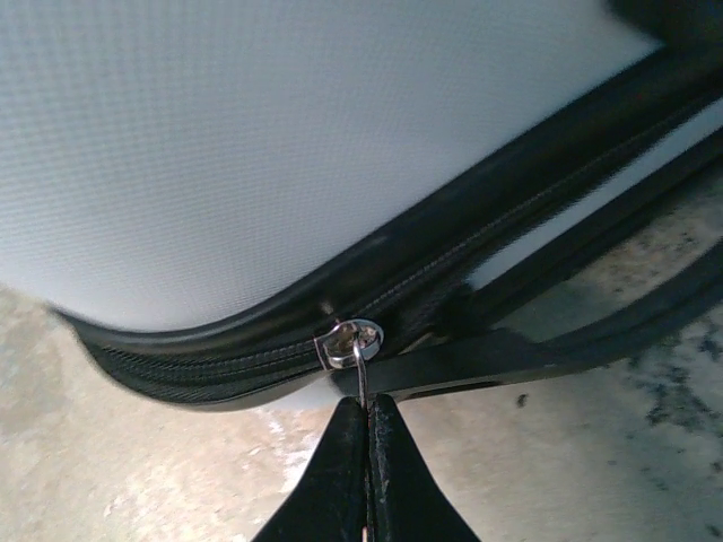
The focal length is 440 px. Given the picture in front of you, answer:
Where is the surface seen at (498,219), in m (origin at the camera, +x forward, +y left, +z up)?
(0.107, -0.033, 0.012)

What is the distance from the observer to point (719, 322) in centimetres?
16.9

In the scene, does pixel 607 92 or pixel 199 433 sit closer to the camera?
pixel 607 92

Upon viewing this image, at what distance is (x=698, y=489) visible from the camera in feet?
0.489

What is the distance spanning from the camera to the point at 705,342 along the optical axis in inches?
6.58

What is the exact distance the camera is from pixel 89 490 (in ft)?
0.664

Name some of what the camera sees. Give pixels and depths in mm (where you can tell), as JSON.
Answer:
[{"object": "slider", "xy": [350, 337], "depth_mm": 104}, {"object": "black zipper band", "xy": [203, 361]}]

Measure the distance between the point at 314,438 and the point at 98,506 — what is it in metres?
0.105

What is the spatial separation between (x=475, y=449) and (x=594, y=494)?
0.043 metres

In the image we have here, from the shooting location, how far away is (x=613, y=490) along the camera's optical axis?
155 mm

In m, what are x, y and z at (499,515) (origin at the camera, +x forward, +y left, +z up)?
(0.160, -0.050, -0.090)

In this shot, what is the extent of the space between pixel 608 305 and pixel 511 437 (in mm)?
68

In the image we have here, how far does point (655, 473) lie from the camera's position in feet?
0.504

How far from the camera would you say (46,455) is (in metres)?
0.216

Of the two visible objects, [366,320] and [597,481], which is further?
[597,481]

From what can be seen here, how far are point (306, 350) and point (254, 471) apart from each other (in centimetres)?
11.2

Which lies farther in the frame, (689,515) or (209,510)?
(209,510)

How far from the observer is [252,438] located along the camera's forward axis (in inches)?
7.65
